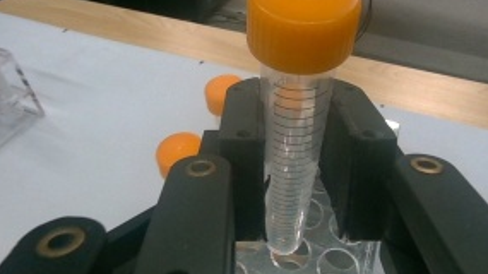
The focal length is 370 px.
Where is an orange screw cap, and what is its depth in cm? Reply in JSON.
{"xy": [178, 146], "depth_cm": 15.4}
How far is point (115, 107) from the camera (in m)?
0.37
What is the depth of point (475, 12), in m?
1.91
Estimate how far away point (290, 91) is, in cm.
7.1
